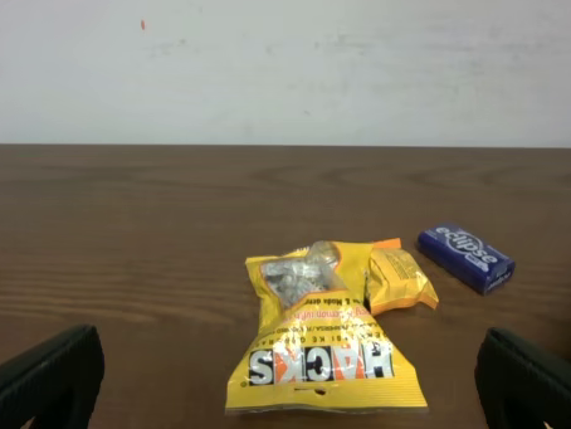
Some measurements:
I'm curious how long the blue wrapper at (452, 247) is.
77 mm or so.
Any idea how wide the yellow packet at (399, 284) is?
Something like 48 mm.
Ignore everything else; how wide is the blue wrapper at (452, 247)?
roughly 39 mm
